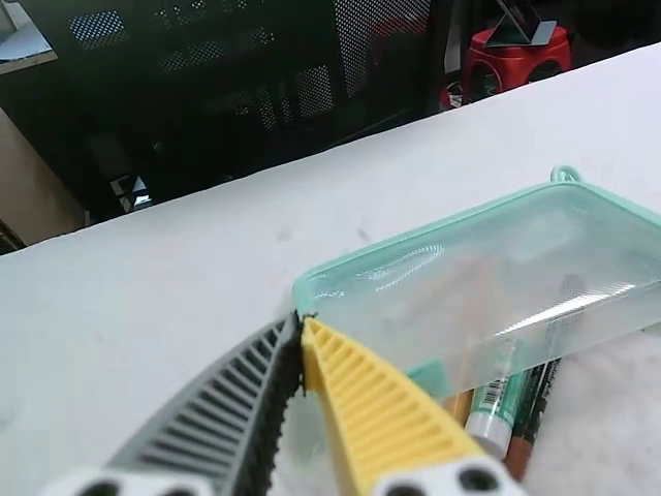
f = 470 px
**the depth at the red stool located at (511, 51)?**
158.7 centimeters from the camera.

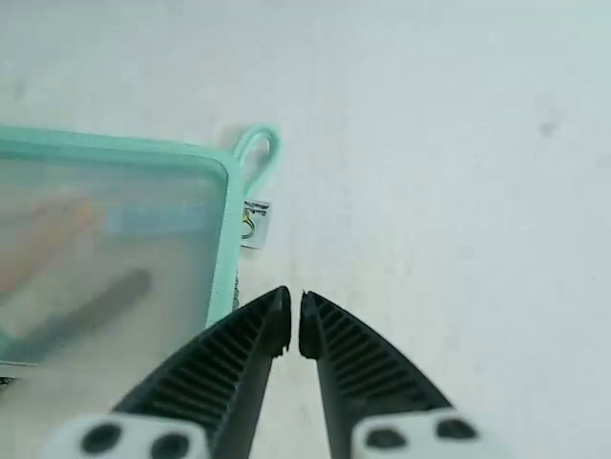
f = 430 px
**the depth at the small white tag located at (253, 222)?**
27.0 centimeters from the camera.

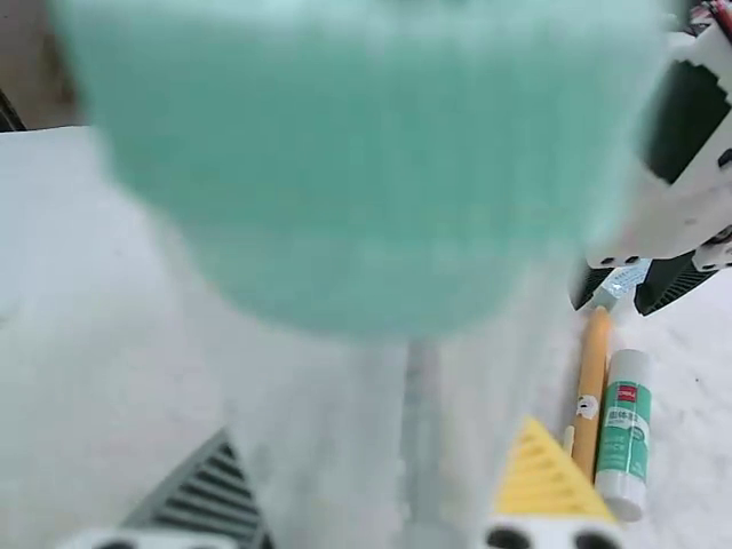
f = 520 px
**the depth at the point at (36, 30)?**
97.0 centimeters from the camera.

